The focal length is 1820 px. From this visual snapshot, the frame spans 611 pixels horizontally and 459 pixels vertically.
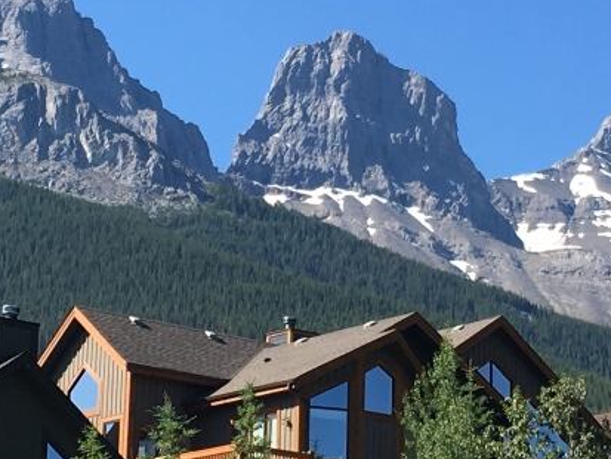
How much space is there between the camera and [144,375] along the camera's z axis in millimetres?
48056

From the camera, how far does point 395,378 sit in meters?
47.0

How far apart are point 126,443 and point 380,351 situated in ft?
23.3

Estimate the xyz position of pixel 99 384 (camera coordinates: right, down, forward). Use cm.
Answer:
(-559, 420, 4933)

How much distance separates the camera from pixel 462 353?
5073cm

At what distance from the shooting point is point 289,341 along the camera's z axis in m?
53.1

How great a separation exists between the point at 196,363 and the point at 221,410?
2.53 meters

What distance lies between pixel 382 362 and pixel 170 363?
5993mm

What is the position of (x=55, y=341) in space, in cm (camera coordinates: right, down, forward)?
(-709, 317, 5149)

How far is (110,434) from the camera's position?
158 feet

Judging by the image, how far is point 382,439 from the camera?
4622cm

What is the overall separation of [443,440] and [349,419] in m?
8.83

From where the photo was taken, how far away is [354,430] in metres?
45.7

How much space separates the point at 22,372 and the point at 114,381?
7.40m

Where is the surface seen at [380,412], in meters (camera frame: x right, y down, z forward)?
(1.94, 4.69, 46.55)

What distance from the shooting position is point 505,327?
172 feet

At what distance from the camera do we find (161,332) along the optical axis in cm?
5158

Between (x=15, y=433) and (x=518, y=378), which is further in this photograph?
(x=518, y=378)

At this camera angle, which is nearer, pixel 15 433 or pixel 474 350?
pixel 15 433

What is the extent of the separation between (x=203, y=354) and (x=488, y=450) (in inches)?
583

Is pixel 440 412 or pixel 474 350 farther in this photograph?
pixel 474 350
